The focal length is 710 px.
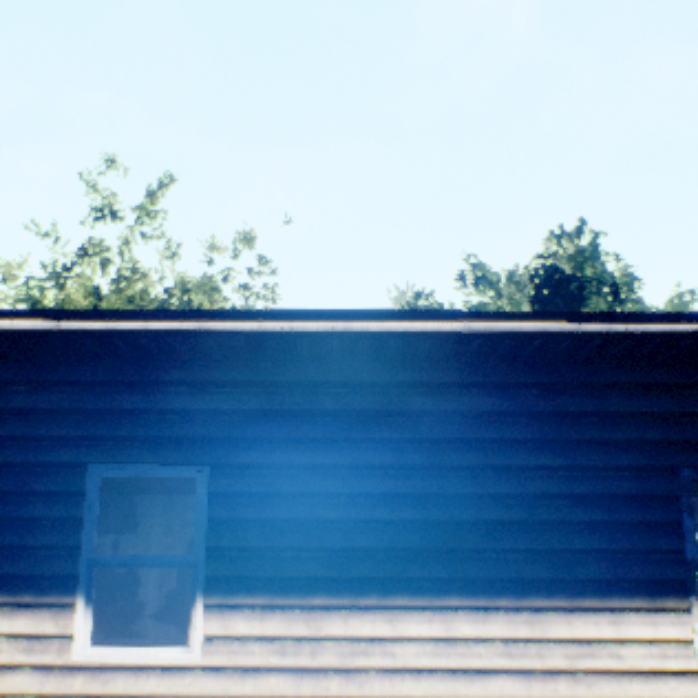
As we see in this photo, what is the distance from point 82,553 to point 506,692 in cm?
363

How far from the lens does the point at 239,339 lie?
5.62m

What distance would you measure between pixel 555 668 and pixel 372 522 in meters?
1.86

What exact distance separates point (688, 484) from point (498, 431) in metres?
1.64

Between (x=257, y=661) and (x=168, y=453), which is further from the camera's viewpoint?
(x=168, y=453)

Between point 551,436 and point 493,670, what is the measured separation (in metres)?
1.99

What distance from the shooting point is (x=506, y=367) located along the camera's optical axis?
6.25m

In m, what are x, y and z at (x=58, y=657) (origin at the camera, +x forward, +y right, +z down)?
(5.45, -2.35, 2.50)

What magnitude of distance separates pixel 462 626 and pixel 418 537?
2.57 ft

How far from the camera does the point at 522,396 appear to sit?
20.3 feet

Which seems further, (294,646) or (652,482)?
(652,482)

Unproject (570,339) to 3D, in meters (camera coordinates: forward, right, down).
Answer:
(5.20, 1.60, -0.05)

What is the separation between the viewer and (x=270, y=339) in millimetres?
5185

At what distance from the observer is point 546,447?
19.8 feet

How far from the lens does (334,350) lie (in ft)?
19.4

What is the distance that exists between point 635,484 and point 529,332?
6.33 ft

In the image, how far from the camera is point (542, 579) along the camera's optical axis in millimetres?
5720

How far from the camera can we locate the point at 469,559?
18.9ft

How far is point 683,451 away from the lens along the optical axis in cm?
606

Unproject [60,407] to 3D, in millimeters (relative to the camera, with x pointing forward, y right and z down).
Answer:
(6048, -2512, 530)
